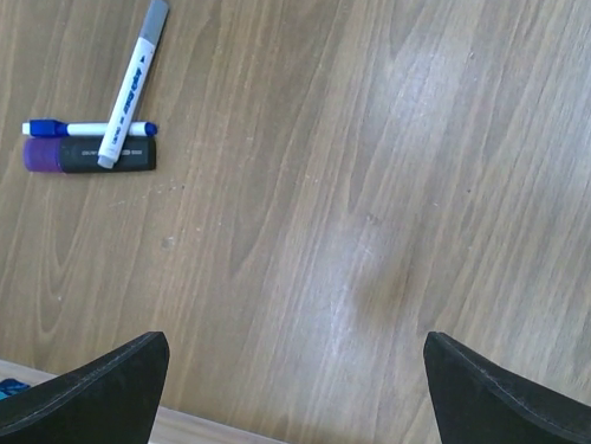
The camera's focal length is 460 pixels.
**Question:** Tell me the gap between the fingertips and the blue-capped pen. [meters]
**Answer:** approx. 0.314 meters

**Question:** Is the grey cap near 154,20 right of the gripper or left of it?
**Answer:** left

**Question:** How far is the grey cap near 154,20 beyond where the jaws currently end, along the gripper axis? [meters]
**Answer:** approx. 0.267 meters

